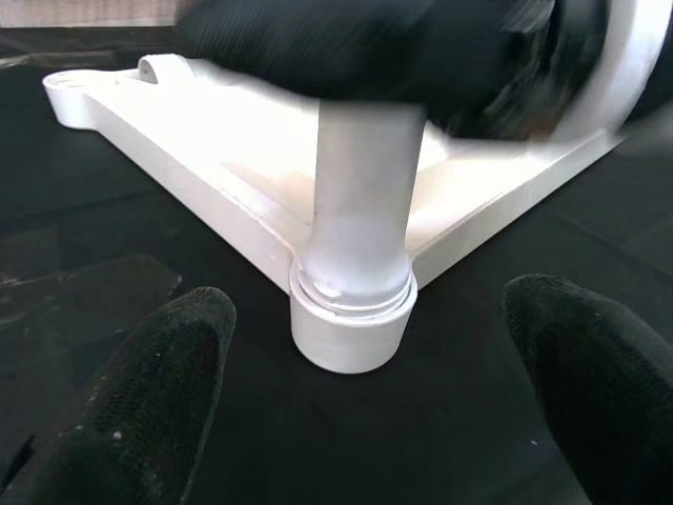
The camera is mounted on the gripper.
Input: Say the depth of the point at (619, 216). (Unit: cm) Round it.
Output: 31 cm
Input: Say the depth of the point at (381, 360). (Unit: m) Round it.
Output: 0.17 m
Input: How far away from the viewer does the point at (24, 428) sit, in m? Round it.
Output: 0.14 m
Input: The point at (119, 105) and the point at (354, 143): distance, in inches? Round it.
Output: 10 in
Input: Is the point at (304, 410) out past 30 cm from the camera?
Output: No
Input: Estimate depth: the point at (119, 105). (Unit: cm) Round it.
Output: 30 cm
